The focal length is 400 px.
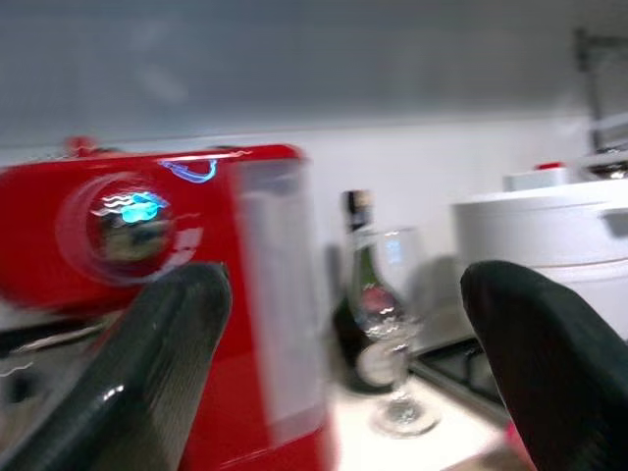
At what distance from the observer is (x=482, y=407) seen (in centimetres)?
38.6

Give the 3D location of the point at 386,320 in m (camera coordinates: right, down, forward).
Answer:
(0.074, 0.088, 0.404)

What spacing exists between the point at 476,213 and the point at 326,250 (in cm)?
19.9

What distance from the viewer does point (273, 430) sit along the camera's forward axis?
0.291 metres

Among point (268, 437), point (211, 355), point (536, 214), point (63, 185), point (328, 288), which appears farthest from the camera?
point (328, 288)

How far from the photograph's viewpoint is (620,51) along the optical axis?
792mm

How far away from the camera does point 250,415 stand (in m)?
0.284

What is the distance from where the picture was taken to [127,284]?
253 millimetres

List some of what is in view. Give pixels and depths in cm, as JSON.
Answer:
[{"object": "dark green bottle", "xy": [365, 324], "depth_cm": 40.2}]

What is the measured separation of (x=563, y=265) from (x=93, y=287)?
39.9 centimetres

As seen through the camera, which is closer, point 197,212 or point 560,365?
point 560,365

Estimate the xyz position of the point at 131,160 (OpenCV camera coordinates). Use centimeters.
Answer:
(-11.6, -4.7, 25.4)

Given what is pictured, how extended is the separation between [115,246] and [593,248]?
1.338 feet

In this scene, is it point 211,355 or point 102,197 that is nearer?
point 211,355

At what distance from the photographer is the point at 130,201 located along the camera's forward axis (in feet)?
0.812

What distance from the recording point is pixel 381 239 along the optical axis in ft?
1.454

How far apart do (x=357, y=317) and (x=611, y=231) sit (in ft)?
0.851

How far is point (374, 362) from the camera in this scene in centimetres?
43.3
